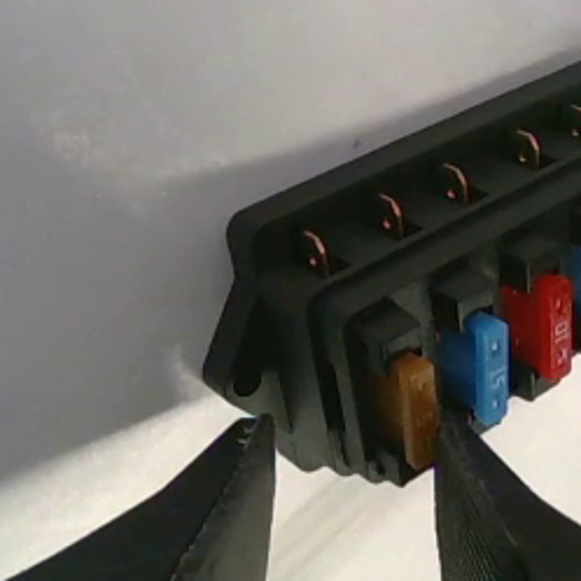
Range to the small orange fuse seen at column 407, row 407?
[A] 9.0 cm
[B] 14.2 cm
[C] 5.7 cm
B
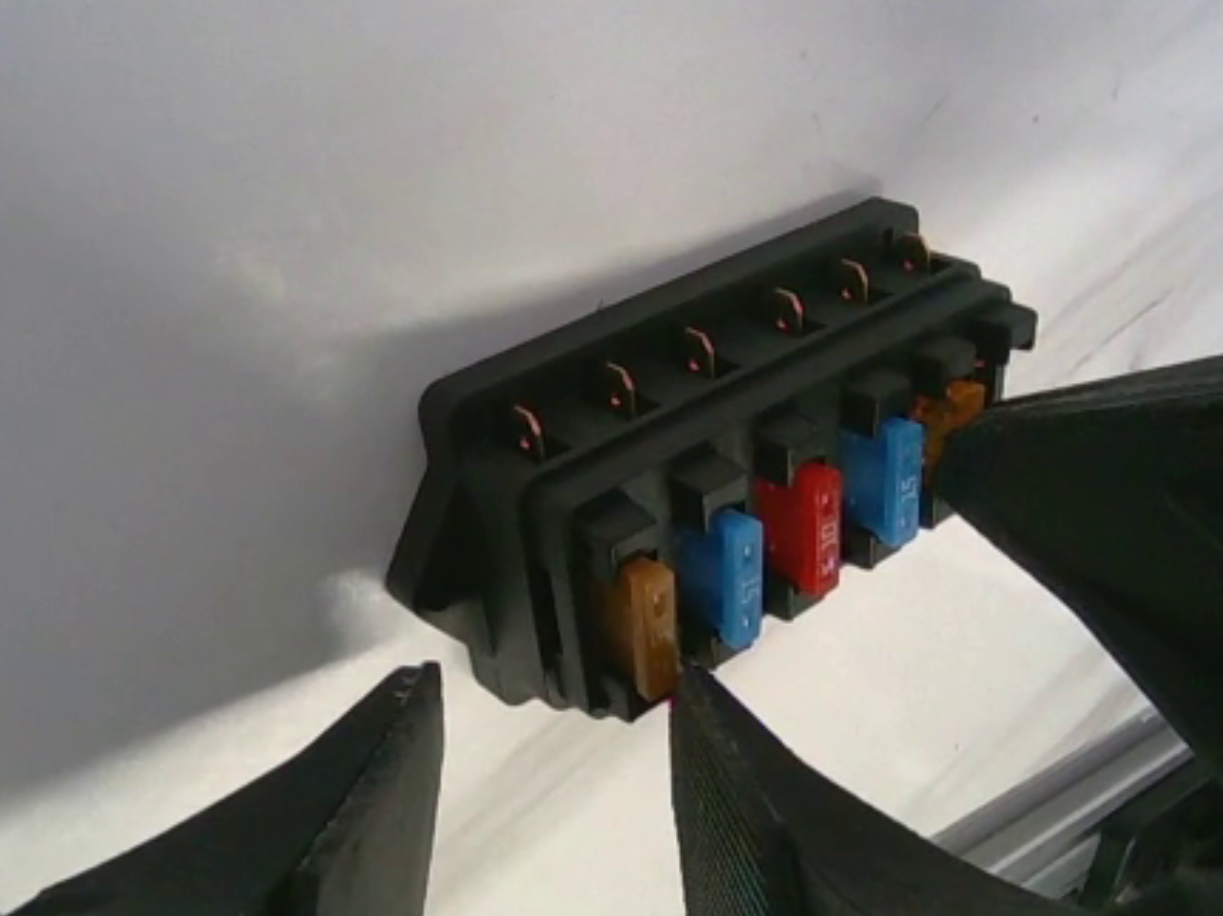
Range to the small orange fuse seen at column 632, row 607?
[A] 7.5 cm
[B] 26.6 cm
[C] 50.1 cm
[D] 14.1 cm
D
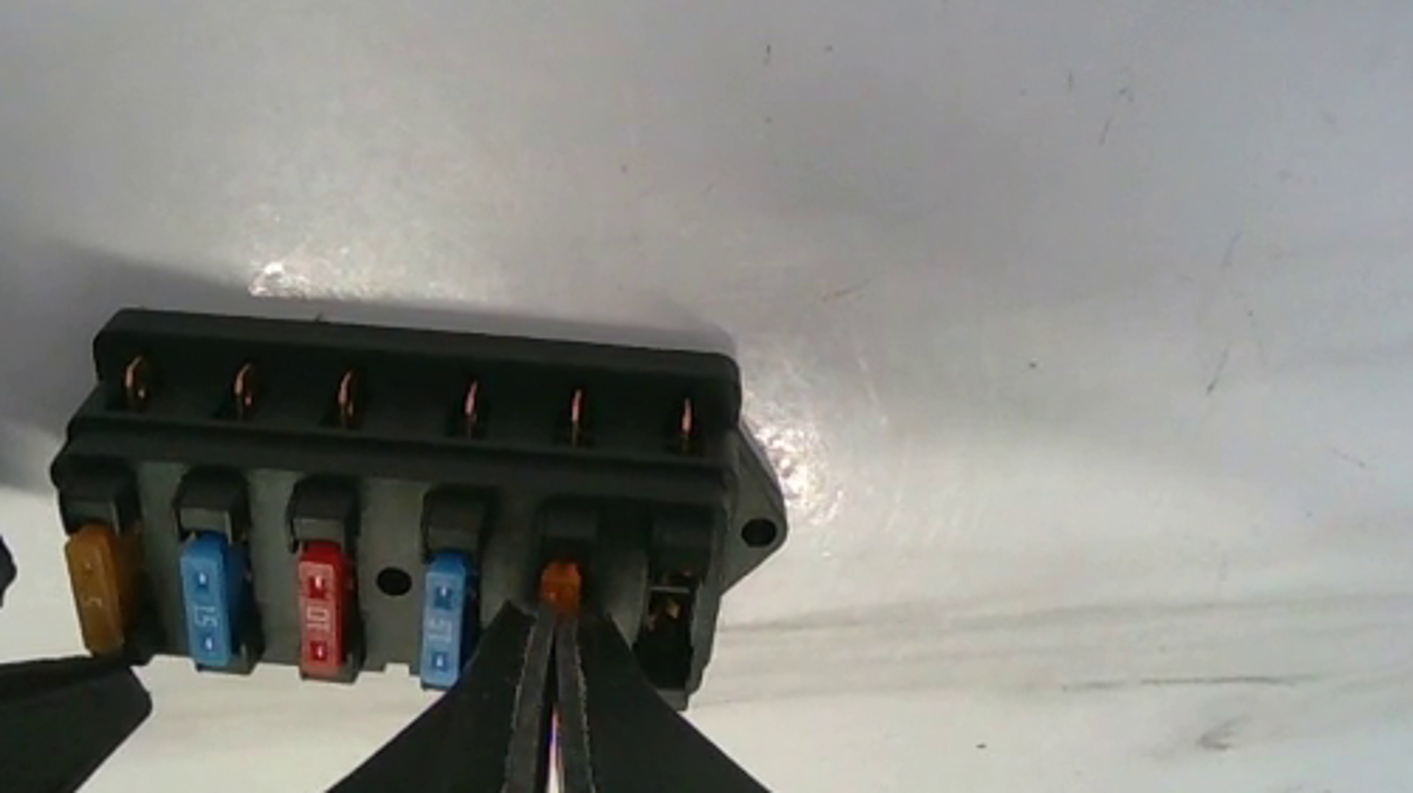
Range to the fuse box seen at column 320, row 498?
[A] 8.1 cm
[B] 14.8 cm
B
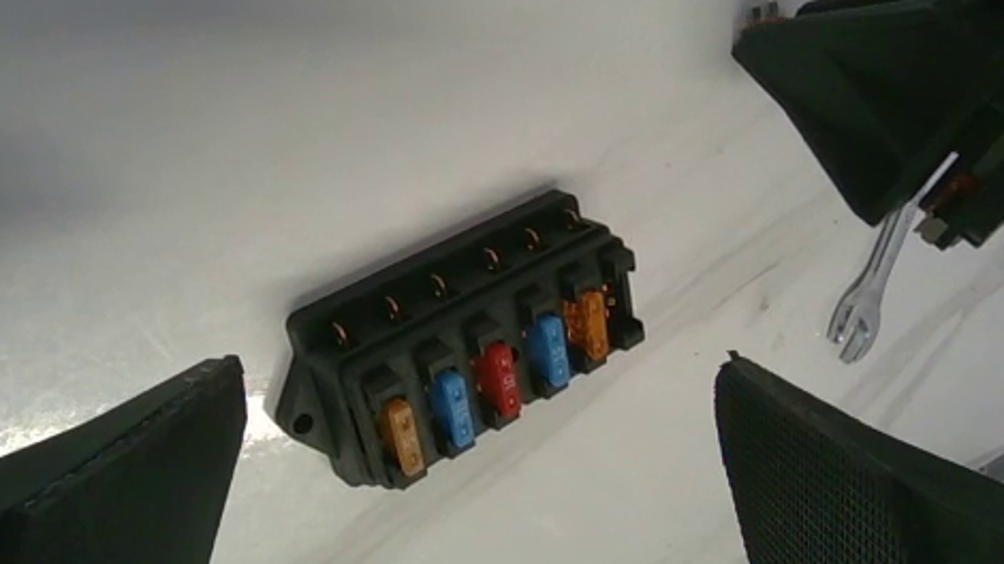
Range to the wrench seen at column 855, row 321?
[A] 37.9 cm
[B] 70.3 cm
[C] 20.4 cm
A
